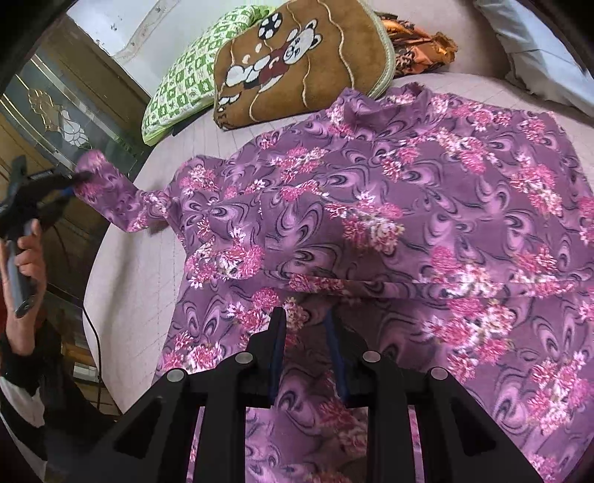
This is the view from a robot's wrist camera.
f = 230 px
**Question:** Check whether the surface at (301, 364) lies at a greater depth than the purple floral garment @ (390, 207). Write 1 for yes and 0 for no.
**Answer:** 0

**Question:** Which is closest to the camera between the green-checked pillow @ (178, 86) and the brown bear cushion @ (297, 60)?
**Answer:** I'd say the brown bear cushion.

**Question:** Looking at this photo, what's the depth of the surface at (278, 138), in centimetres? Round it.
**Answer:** I'd estimate 25 centimetres.

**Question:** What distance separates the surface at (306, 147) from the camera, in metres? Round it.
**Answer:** Its depth is about 0.23 metres.

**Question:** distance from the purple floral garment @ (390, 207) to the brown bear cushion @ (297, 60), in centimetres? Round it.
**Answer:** Straight line: 31 centimetres.

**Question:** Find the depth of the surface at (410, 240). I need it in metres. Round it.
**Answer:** Somewhere near 0.14 metres.

